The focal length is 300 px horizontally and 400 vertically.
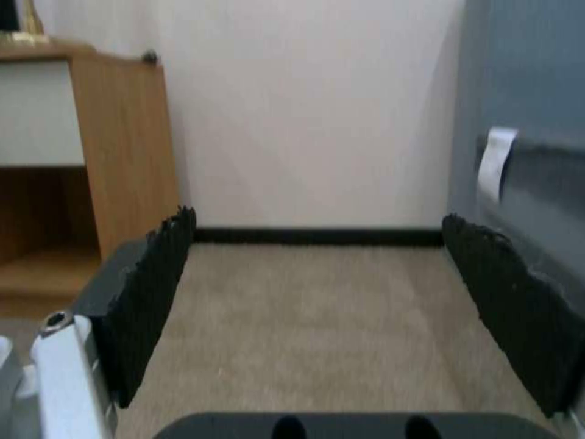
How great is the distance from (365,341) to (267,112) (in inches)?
22.88

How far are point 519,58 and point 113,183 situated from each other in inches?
36.76

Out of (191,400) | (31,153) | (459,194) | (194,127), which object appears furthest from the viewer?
(194,127)

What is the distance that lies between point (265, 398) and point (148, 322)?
1.508 ft

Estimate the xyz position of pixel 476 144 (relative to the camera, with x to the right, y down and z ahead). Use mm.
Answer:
(394, -123, 630)

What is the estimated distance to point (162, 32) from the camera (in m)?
0.904

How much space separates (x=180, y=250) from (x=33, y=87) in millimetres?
670

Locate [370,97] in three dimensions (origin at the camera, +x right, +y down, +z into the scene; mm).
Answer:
(230, -273, 872)

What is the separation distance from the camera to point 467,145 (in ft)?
2.495

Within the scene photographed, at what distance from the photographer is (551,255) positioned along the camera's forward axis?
1.360 ft

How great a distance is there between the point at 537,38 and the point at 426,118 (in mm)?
271

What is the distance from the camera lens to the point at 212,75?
91.2 centimetres

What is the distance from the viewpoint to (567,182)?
0.389m

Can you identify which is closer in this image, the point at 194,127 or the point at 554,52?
the point at 554,52

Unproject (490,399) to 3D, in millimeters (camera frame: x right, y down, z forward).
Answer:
(326, 219, 484)

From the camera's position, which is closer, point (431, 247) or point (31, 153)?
point (31, 153)

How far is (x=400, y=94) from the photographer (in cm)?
86.0

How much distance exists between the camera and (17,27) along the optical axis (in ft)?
3.028

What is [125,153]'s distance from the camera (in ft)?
2.269

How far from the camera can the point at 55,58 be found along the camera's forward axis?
21.51 inches

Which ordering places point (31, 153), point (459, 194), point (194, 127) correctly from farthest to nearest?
point (194, 127), point (459, 194), point (31, 153)

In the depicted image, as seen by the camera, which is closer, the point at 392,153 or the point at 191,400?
the point at 191,400

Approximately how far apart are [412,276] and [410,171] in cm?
24.7
